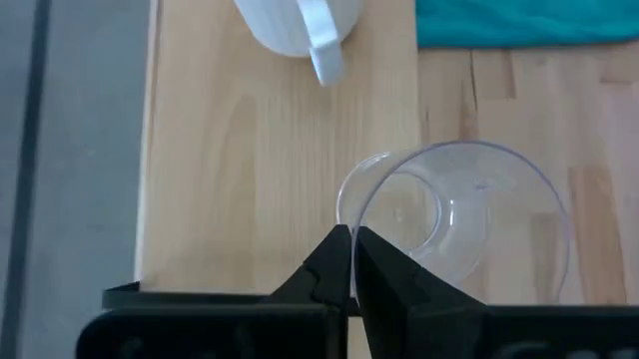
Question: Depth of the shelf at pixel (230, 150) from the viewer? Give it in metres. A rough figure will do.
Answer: Approx. 0.25 metres

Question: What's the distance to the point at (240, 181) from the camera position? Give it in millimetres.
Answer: Approx. 246 millimetres

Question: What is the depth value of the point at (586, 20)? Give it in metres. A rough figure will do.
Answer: Approx. 0.36 metres

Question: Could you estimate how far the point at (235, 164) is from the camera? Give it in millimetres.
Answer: Approx. 248 millimetres

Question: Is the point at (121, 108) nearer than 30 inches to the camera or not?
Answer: Nope

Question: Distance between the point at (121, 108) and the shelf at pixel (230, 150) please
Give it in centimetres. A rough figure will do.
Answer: Approx. 137 centimetres

